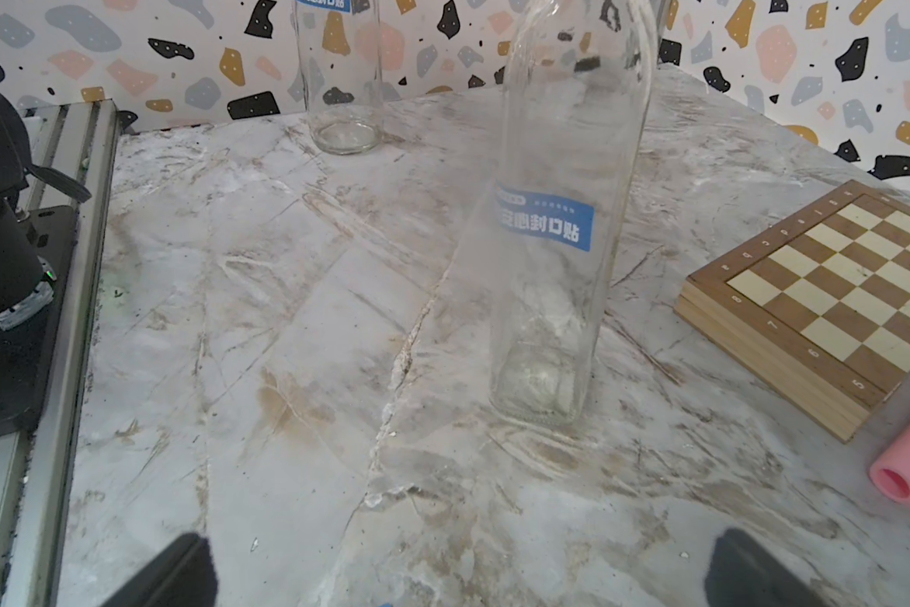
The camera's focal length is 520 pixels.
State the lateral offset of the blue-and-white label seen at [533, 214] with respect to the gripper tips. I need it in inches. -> 1.1 in to the right, more or less.
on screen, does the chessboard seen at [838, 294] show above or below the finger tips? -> In the image, the chessboard seen at [838, 294] is above the finger tips.
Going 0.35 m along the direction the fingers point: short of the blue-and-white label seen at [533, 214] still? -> no
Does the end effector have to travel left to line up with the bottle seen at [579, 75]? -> no
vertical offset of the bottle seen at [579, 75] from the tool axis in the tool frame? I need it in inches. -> It's 2.4 in up in the gripper's frame.
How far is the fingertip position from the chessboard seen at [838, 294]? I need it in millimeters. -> My estimate: 355 mm.
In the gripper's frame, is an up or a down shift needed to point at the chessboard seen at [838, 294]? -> Move the gripper down.
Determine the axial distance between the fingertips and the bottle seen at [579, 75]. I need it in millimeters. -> The bottle seen at [579, 75]: 131 mm.
